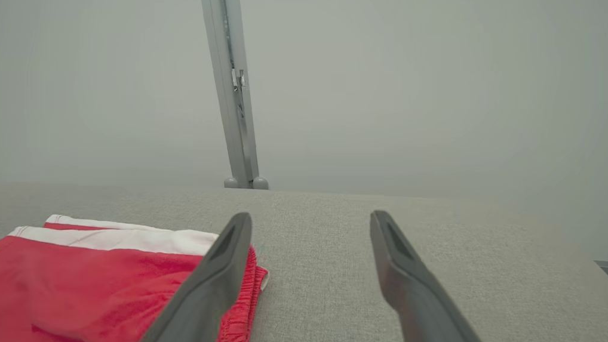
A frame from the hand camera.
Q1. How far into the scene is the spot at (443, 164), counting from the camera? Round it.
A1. 0.67 meters

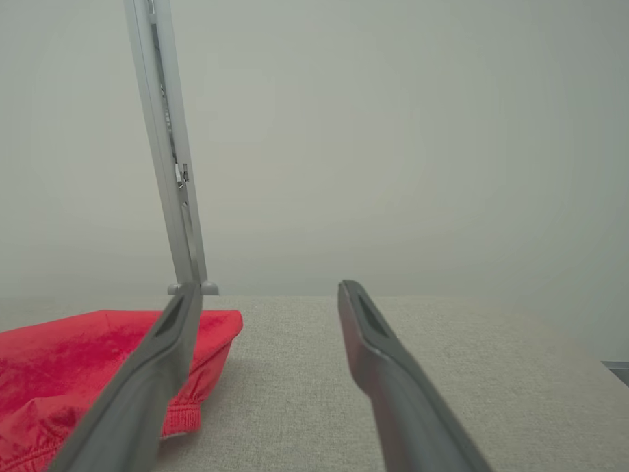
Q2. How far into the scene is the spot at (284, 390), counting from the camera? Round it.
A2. 0.28 meters

